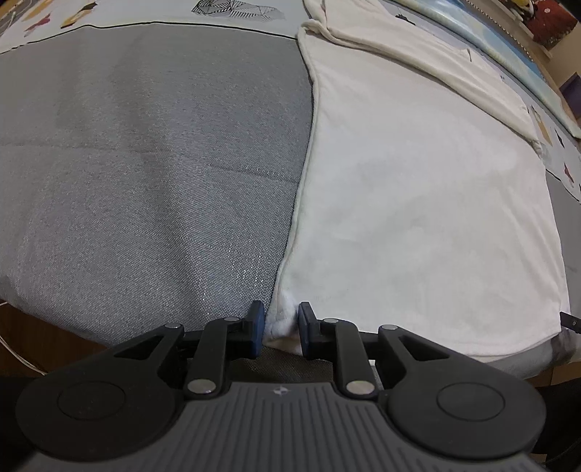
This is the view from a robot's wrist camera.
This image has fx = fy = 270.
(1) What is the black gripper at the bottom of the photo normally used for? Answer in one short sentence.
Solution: It is used for gripping and moving objects.
(2) Please report the distance between the lens and the grey bed cover at (145, 163). A rough figure will do. Use a full sentence.
Solution: Seen from the camera, the grey bed cover at (145, 163) lies at a depth of 18 centimetres.
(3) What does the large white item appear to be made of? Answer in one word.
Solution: Fabric
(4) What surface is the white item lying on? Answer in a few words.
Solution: A grey cloth
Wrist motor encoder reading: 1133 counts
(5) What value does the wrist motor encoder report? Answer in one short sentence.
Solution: The wrist motor encoder reports 1133 counts.
